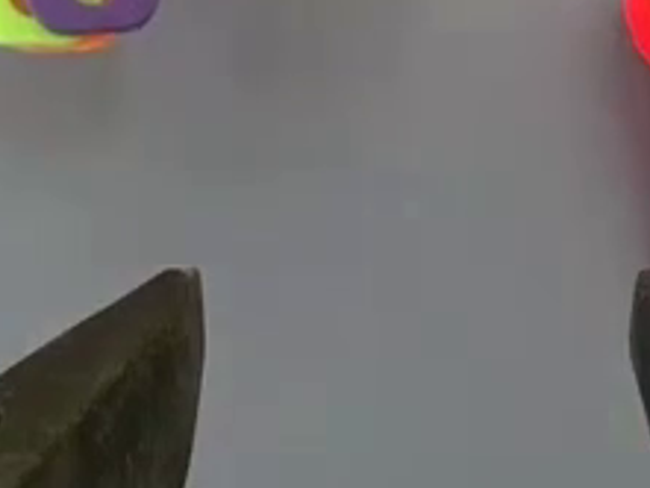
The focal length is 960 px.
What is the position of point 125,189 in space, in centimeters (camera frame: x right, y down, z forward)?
(-5.1, -1.4, 24.6)

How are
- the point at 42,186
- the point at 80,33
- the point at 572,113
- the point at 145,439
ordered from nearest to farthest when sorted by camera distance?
the point at 145,439 → the point at 80,33 → the point at 42,186 → the point at 572,113

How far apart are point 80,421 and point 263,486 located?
0.159m

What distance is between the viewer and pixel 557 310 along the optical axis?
25.7cm

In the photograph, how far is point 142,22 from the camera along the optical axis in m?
0.210

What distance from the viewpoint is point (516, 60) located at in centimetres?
28.7

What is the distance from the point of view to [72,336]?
88 mm

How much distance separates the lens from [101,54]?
0.850 feet

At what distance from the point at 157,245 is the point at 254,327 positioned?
3.2 centimetres

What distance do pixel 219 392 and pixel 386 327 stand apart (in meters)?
0.046

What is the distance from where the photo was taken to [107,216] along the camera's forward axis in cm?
24.2

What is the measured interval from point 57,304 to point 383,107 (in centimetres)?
10.5

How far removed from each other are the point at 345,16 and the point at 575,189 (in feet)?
0.278

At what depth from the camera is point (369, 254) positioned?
0.829 ft

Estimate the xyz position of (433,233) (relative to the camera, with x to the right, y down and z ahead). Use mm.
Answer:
(29, -3, 259)

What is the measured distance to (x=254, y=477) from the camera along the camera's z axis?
0.225m

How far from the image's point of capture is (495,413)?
0.243 m

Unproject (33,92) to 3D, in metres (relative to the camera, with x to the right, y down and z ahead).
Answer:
(-0.077, -0.040, 0.251)

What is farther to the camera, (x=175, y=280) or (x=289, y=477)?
(x=289, y=477)

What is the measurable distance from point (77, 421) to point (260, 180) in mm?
186

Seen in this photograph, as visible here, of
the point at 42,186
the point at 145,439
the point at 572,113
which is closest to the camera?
the point at 145,439

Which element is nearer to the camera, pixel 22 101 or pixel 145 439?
pixel 145 439
